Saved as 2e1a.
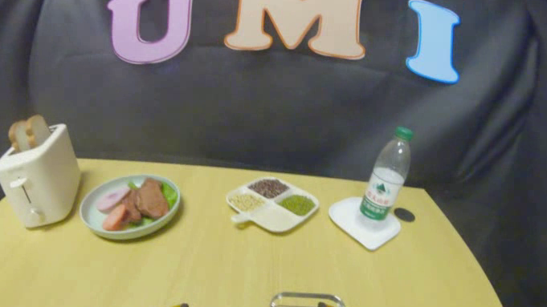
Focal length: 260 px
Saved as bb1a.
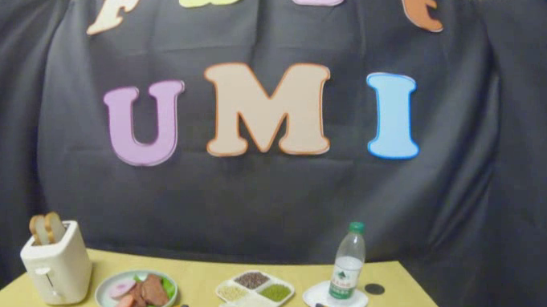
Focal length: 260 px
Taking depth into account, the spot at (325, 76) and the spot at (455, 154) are 48.8 cm apart.
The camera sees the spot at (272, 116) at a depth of 75.7 cm.
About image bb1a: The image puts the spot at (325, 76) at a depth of 74.4 cm.
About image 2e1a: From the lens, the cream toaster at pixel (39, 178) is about 34.3 cm away.
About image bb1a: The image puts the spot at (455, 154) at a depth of 70.5 cm.
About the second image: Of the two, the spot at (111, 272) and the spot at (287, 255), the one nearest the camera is the spot at (111, 272).
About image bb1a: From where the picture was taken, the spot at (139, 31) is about 73.5 cm away.
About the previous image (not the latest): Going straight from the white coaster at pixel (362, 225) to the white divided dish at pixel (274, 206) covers 18.1 cm.
